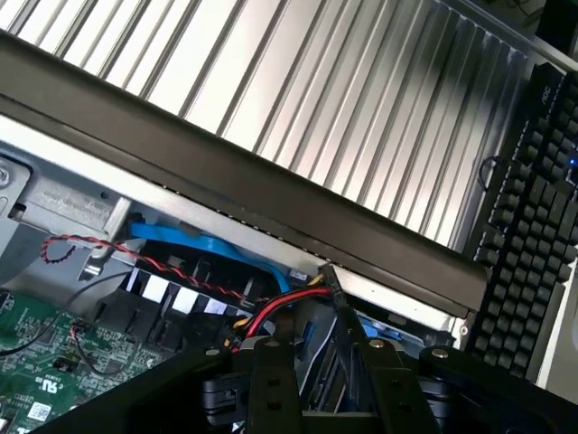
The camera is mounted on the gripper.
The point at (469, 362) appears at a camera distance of 96 millimeters.
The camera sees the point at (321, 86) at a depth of 386 millimeters.
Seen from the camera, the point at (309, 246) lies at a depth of 185 millimeters.
